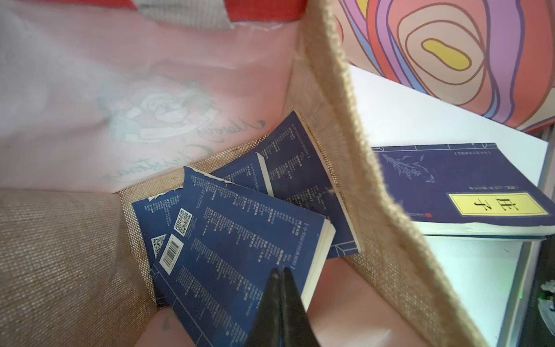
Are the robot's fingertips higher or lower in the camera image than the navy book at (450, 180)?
Lower.
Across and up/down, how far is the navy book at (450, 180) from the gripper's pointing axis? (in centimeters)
Right by 23.7 centimeters; down by 4.4 centimeters.
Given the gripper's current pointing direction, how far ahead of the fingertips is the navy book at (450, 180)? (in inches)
6.7 inches.
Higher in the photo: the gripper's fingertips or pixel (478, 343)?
The gripper's fingertips.
